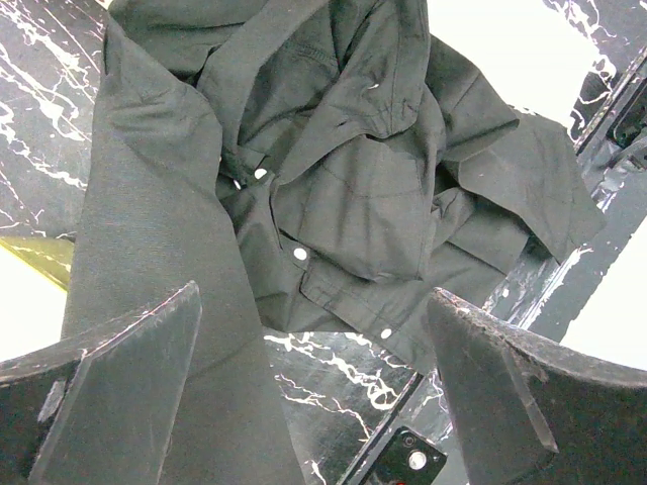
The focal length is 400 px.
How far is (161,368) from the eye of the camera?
0.372 ft

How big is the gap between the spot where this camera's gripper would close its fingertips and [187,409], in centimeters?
10.6

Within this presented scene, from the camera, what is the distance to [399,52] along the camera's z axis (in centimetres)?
33.8

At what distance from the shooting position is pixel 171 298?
0.129 metres

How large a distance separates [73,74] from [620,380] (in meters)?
0.434

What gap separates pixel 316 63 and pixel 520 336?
30.2cm

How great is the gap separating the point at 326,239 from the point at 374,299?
83mm

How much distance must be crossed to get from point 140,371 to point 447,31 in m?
0.438

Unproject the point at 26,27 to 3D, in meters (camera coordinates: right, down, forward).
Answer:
(-0.255, -0.192, 0.346)

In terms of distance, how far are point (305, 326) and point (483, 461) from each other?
11.21 inches

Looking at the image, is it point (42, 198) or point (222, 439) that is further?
point (42, 198)

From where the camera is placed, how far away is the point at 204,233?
9.61 inches

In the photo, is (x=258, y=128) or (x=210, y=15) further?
(x=258, y=128)

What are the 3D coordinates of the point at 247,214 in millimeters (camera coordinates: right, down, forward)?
(-55, -24, 316)

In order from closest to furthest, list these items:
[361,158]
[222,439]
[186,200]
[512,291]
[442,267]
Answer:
[222,439]
[186,200]
[361,158]
[442,267]
[512,291]

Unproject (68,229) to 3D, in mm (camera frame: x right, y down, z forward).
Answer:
(-229, -14, 363)

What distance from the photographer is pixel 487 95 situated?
1.081ft

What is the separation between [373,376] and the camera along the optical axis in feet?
1.398

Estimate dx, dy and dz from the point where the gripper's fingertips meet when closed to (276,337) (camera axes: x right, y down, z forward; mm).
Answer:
(-38, 76, 255)

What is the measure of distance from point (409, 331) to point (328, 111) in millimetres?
236

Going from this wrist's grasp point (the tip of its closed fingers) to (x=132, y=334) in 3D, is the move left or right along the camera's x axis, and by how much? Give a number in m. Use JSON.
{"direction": "left", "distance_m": 0.043}

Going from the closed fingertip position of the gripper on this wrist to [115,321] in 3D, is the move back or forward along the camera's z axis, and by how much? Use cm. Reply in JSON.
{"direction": "back", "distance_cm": 4.3}

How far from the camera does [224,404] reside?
21.7 centimetres

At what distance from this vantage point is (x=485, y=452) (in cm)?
9.7

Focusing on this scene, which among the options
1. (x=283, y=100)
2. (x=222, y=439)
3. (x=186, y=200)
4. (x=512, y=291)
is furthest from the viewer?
(x=512, y=291)

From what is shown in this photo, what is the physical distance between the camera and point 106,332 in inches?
3.85

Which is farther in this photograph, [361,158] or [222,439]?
[361,158]
